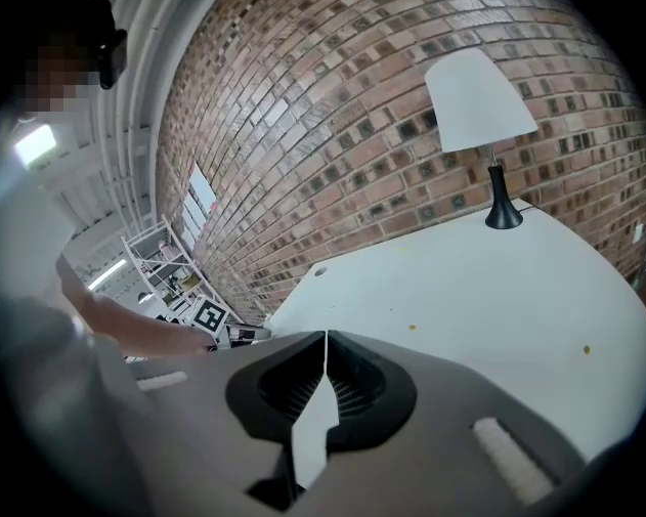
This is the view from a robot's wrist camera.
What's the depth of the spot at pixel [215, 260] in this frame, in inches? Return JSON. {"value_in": 51.0}
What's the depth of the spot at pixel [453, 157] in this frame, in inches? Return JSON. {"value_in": 11.6}
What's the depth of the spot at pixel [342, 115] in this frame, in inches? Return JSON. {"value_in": 13.9}
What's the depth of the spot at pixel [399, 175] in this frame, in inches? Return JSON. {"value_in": 15.3}
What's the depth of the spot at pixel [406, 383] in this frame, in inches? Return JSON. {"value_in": 1.7}
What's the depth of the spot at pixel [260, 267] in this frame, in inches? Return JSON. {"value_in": 38.4}
